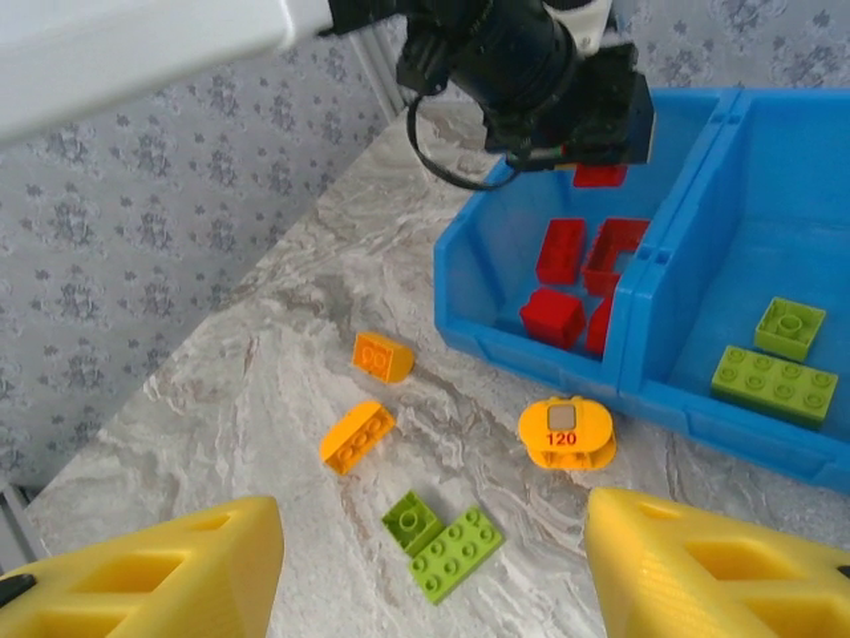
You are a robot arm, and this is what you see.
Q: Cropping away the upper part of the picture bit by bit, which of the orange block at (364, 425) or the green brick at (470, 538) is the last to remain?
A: the green brick
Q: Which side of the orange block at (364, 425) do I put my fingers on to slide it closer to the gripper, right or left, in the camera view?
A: left
